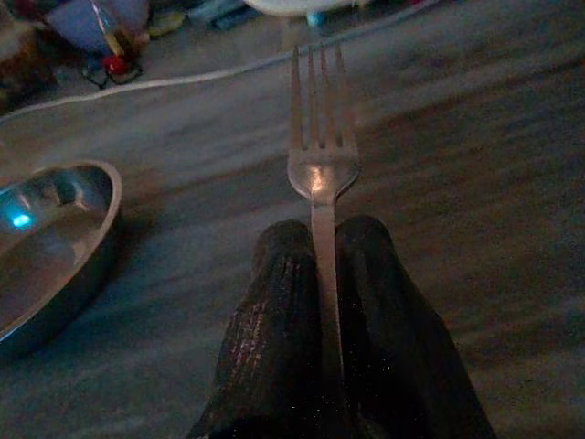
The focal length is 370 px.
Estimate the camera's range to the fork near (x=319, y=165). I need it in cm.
12.3 centimetres
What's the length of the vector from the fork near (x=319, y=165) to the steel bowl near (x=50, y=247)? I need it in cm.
18.1 centimetres
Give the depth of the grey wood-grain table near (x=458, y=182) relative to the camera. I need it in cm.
15.3 centimetres
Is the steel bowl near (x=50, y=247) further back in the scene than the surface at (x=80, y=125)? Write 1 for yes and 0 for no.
0
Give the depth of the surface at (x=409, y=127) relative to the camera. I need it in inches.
7.4 inches
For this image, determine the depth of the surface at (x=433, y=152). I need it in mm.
170 millimetres
